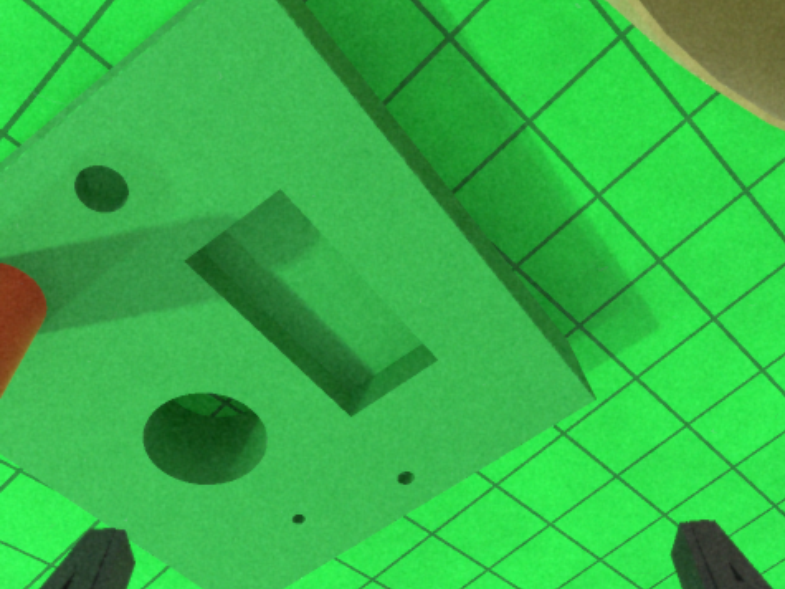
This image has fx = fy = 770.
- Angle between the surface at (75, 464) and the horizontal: 0°
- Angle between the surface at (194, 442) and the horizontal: 90°
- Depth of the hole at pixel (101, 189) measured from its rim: 0.01 metres
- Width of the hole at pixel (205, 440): 0.04 metres
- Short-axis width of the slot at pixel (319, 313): 0.04 metres
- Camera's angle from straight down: 32°
